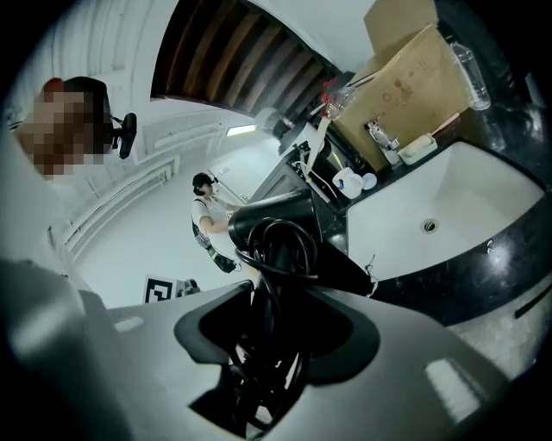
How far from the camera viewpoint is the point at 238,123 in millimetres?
2743

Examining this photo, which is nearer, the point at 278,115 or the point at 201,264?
the point at 278,115

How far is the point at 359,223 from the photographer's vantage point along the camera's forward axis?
0.338m

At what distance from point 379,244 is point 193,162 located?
120.64 inches

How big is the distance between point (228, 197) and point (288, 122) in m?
1.711

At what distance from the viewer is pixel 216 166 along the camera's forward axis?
258.5 centimetres

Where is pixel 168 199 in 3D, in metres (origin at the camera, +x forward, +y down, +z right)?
(1.795, -0.322, -1.755)

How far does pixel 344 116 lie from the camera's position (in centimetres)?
32.7

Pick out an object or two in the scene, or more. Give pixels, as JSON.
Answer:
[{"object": "black hair dryer", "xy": [276, 214]}]

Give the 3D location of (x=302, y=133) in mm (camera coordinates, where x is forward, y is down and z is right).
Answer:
(1262, -941, 298)

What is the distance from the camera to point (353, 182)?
0.389 meters

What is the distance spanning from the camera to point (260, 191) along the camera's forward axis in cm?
85.9

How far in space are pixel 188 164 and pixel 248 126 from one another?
1829mm

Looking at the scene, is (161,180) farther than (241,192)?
No

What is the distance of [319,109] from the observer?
2.586 feet

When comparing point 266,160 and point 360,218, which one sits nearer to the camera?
point 360,218

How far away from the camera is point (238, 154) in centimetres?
308.1

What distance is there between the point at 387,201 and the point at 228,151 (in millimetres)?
3455
